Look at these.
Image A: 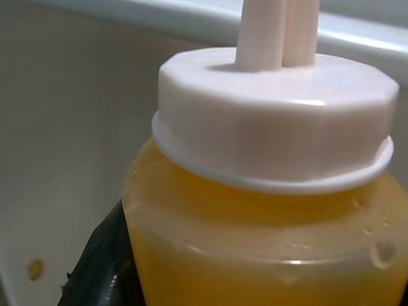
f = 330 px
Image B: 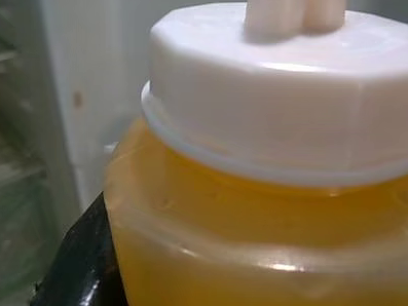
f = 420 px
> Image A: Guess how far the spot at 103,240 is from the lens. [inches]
2.5 inches.
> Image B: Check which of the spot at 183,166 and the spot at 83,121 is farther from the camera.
The spot at 83,121.
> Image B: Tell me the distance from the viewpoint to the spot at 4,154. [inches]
24.9 inches.
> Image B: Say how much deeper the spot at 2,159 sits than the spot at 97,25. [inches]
9.5 inches.
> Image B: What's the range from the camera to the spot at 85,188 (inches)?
17.3 inches.
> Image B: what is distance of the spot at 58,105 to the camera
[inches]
15.1 inches.
